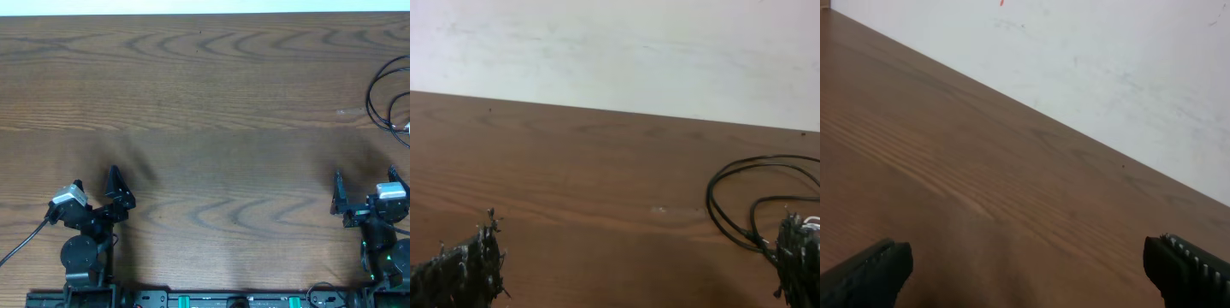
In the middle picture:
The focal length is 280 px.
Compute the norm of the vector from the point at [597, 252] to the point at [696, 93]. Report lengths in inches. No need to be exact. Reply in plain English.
The point at [597, 252] and the point at [696, 93] sit about 16 in from each other.
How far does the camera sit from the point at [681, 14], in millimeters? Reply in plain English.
The camera is separated from the point at [681, 14] by 497 mm.
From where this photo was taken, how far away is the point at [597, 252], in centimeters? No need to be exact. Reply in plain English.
The camera sees the point at [597, 252] at a depth of 29 cm.
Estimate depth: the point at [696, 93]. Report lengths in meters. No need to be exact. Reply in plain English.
Measured from the camera, the point at [696, 93] is 0.57 m away.
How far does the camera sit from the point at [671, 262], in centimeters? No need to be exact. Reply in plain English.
The distance from the camera to the point at [671, 262] is 28 cm.
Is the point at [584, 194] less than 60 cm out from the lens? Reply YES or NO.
YES
